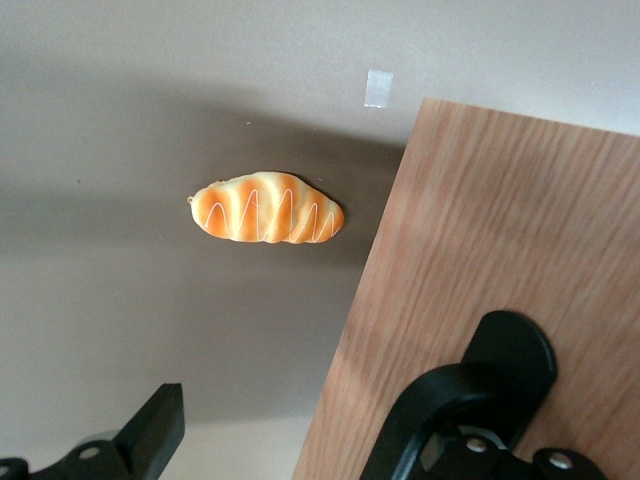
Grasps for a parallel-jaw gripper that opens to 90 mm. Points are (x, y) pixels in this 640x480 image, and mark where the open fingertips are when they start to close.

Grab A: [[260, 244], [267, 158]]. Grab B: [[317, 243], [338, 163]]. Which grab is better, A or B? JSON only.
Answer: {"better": "A", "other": "off_balance"}

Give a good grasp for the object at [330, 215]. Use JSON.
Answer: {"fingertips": [[265, 245], [279, 158]]}

